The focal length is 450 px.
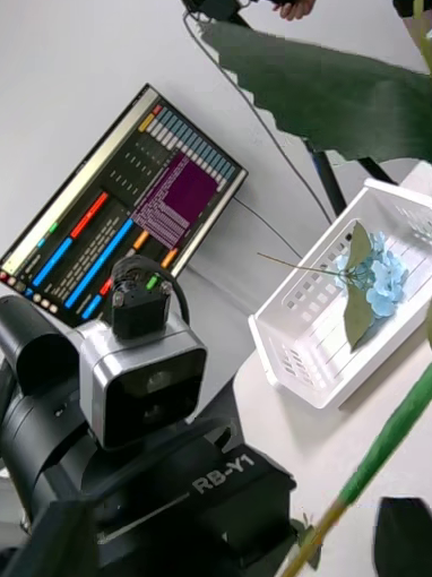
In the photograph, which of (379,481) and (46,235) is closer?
(379,481)

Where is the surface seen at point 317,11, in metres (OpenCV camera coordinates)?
(0.491, -1.343, 2.139)

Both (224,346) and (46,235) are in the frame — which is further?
(224,346)

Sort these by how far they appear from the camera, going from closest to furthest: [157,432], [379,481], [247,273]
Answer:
1. [157,432]
2. [379,481]
3. [247,273]

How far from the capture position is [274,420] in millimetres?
848

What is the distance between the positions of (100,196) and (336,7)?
1465 mm

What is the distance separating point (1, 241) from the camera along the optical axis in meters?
2.32

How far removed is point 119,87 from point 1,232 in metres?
0.94

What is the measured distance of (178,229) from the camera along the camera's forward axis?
2.12 metres

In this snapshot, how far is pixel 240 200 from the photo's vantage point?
94.43 inches

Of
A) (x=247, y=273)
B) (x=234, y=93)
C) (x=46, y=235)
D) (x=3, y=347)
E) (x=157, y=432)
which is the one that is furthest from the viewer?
(x=247, y=273)

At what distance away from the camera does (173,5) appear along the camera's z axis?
2.07 metres

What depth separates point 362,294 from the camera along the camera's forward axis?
2.503ft

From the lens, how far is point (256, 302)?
259.7cm

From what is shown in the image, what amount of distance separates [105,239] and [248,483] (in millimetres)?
1939

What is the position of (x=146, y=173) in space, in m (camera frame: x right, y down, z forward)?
(-0.321, -0.532, 2.071)

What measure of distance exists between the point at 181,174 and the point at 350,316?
5.017 feet

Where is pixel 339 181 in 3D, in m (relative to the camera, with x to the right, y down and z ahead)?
(0.671, -0.579, 2.397)

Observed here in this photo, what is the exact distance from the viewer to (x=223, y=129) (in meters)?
2.27

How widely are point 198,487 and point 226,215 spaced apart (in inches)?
89.00

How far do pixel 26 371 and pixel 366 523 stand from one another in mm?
490

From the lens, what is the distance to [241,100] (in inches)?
87.96

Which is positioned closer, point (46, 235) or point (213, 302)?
point (46, 235)
